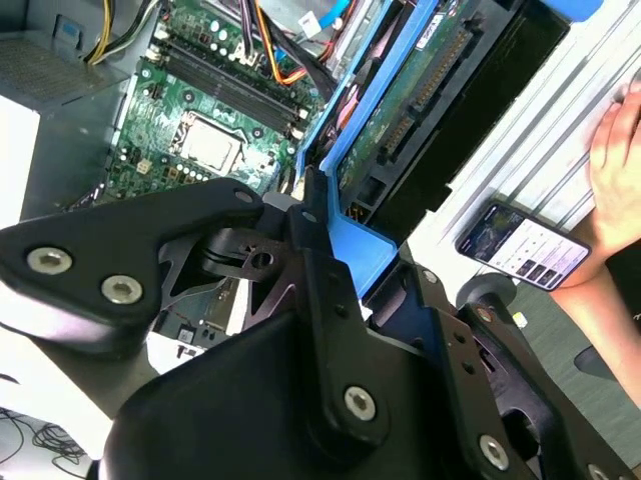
### I want the depth gap: how far behind the spot at pixel column 92, row 344 is the spot at pixel column 567, row 208? (Unit: inches) Round it.
Looks like 16 inches.

### What depth does the camera see the spot at pixel column 396, row 282 at? (Unit: inches) Round it.
I'd estimate 5 inches.

### What depth does the camera see the spot at pixel column 493, row 301 at? (Unit: inches) Round it.
Looks like 20 inches.

### depth check: the spot at pixel column 41, row 215 beyond the spot at pixel column 394, row 93?
Yes.

### Is the spot at pixel column 59, row 298 in excess of 5 inches from the lens?
No.

### How far would I have to move to get from the spot at pixel column 92, row 344 to the spot at pixel column 41, row 215 in a straight line? (Unit: inches) Round it.
13 inches or so.

